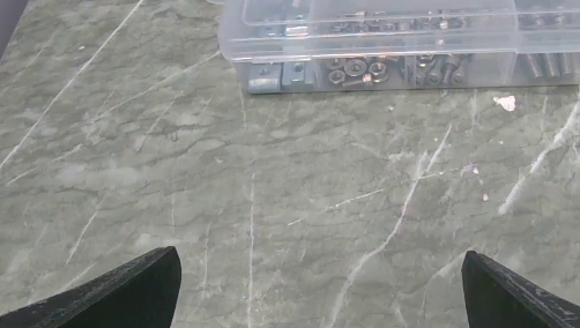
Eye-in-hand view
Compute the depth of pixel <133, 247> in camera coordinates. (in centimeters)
26.0 centimeters
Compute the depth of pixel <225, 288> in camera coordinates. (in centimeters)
23.7 centimeters
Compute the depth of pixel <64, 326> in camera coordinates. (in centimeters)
9.1 centimeters
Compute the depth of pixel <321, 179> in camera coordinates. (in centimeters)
26.1 centimeters
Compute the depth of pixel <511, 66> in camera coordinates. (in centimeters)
25.7 centimeters
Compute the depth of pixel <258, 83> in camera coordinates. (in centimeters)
29.4 centimeters
